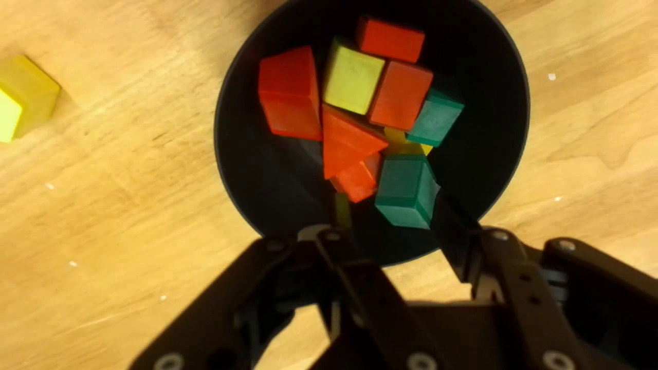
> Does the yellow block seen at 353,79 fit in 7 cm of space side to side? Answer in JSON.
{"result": true}
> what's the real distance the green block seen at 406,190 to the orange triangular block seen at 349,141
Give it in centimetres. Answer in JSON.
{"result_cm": 4.5}
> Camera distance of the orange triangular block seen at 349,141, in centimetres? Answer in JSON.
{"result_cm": 22.6}
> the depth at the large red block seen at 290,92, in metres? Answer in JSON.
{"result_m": 0.202}
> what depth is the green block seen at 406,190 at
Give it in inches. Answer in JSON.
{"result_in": 8.8}
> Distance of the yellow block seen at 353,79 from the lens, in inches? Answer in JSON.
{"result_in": 8.2}
